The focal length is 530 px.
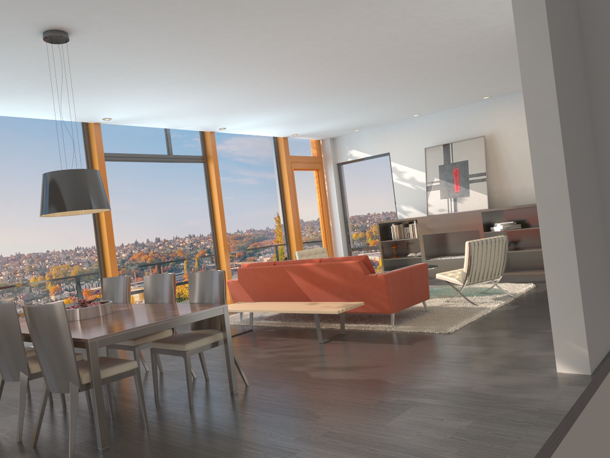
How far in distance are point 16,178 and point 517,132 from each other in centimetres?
804

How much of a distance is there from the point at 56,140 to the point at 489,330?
6.30 m

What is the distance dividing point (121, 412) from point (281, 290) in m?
2.95

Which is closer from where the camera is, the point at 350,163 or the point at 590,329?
the point at 590,329

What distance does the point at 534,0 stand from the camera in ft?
12.1

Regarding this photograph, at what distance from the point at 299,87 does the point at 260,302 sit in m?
2.95

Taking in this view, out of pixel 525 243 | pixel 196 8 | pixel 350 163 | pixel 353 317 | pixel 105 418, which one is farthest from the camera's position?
pixel 350 163

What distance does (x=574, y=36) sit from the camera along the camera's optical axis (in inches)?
167

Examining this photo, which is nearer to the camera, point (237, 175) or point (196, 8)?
point (196, 8)

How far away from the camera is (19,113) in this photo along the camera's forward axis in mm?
6846

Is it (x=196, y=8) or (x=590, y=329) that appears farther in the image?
(x=196, y=8)

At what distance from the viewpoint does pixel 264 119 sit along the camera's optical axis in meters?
9.04

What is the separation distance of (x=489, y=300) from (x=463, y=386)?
125 inches

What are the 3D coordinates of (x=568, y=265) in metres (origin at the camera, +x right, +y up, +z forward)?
(1.84, -0.28, 3.68)

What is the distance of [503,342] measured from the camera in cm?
478

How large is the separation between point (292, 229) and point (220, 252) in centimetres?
197

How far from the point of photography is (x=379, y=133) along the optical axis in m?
11.2

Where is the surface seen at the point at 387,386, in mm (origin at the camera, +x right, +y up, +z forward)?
(611, -1202, 3915)

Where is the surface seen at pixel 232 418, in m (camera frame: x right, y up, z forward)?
(-0.50, -1.34, 3.63)

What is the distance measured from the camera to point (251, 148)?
416 inches

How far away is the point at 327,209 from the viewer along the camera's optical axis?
39.2 feet

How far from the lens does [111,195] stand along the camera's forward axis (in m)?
8.14

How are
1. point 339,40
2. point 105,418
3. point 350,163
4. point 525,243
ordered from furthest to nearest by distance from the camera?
1. point 350,163
2. point 525,243
3. point 339,40
4. point 105,418
